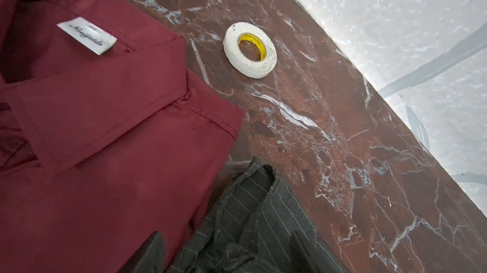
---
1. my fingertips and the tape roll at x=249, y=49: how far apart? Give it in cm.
About 22.8 centimetres.
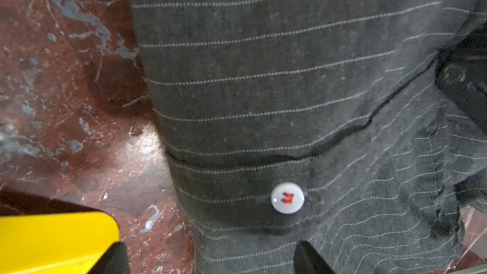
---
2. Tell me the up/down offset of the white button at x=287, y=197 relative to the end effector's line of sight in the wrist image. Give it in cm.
Offset is 0.4 centimetres up.
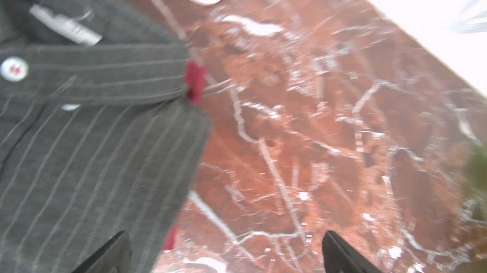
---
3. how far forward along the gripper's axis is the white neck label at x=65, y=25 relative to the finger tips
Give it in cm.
I'd say 9.9 centimetres.
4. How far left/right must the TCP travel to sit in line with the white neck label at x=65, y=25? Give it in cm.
I'd say 11.6 centimetres left.
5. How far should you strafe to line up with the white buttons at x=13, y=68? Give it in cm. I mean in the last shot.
About 12.5 centimetres left.
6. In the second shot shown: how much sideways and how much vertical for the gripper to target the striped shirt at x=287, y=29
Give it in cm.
About 2.7 centimetres right and 6.7 centimetres up.
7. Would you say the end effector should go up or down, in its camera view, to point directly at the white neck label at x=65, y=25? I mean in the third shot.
In the picture, up.
